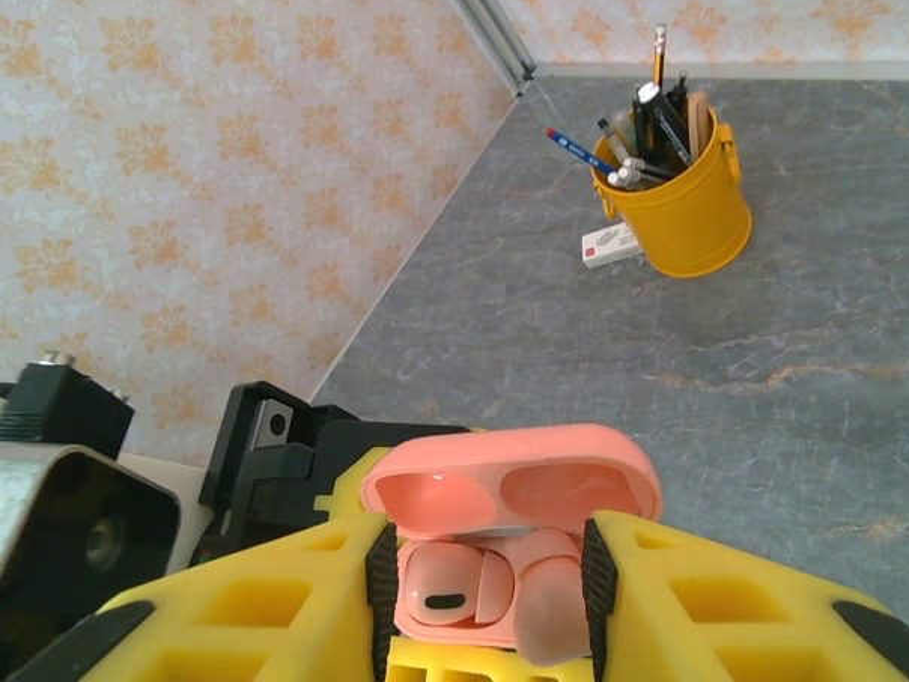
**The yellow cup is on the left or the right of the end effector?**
right

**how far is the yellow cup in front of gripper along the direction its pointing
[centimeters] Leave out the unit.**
35.9

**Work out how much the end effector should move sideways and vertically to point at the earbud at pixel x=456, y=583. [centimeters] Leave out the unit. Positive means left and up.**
(0.6, -2.6)

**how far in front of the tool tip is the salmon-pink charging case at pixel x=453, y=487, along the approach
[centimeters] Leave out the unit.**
2.0

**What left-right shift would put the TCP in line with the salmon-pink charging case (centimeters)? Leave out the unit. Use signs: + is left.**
0.7

